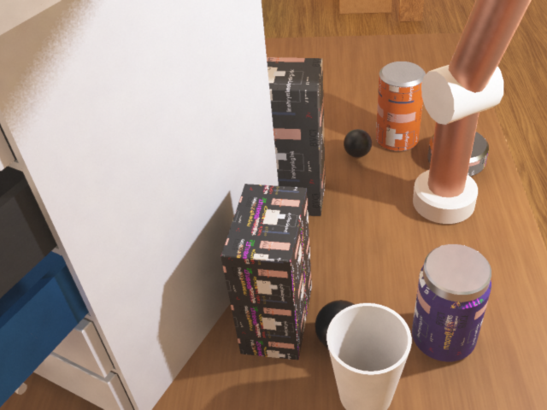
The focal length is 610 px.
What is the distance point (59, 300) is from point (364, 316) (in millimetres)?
282

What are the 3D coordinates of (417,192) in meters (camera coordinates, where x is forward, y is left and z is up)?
(0.801, -0.193, 0.017)

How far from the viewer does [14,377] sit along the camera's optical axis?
46.6 cm

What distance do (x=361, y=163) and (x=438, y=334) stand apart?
350 mm

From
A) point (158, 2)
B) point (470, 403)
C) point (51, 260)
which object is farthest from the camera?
point (470, 403)

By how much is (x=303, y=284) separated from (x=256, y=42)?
260 millimetres

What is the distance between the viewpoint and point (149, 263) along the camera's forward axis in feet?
1.822

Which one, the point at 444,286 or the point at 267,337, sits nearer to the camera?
the point at 444,286

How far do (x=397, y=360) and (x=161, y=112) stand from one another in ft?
1.073

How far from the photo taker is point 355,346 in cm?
62.0

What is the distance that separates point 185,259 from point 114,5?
0.268 m

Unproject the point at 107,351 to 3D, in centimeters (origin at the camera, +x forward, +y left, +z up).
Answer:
(56.1, 15.1, -13.3)

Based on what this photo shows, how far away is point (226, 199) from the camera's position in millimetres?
646

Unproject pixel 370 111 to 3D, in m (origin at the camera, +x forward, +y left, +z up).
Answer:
(1.000, -0.161, 0.156)

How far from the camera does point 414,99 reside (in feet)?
2.796

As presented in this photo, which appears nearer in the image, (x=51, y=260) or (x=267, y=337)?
(x=51, y=260)

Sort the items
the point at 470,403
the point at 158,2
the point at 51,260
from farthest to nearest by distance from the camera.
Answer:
the point at 470,403 → the point at 51,260 → the point at 158,2

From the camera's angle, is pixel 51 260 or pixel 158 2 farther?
pixel 51 260

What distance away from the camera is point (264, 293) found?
23.39 inches

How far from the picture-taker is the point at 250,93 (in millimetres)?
626

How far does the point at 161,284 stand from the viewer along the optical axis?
1.914ft

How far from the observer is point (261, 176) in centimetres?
70.6

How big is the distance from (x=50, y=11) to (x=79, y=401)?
1.416 feet
